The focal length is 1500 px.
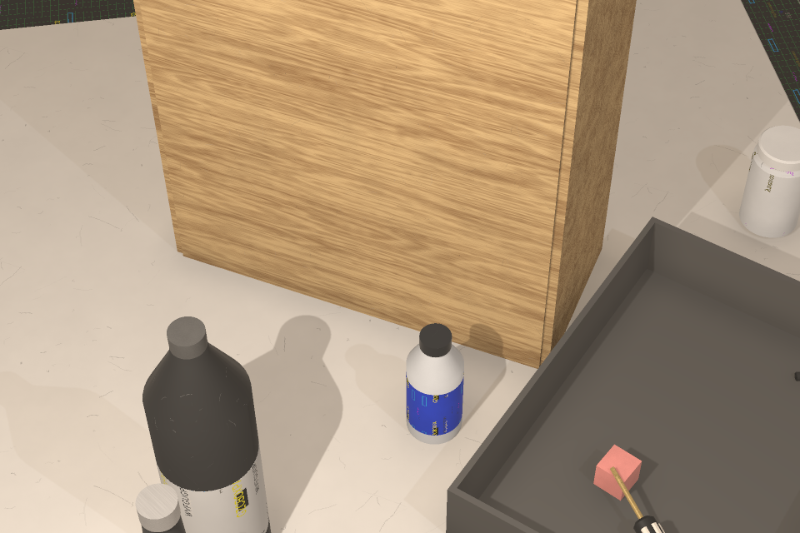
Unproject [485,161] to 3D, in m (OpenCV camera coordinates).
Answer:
(0.076, -0.094, 1.335)

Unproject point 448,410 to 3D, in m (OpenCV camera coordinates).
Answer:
(0.046, 0.137, 1.423)

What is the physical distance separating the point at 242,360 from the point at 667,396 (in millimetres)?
431

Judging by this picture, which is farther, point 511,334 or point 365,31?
point 511,334

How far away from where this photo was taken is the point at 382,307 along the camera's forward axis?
1.549 m

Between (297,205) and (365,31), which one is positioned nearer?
(365,31)

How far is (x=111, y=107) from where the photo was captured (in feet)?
5.856

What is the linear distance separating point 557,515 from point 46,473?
1.604ft

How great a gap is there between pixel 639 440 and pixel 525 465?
11.6cm

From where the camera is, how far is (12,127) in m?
1.762

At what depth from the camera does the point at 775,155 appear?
1.554 metres

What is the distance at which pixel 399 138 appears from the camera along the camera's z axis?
4.457 ft

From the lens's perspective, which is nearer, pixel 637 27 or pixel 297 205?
pixel 297 205

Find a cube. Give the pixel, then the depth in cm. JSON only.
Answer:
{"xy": [622, 467], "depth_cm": 139.9}

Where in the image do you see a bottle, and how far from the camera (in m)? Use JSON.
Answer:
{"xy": [206, 434], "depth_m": 1.184}

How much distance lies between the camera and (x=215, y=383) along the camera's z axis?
1.176m

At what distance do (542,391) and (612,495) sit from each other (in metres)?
0.119

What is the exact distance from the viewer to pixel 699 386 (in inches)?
59.01

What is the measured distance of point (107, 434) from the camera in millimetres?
1469
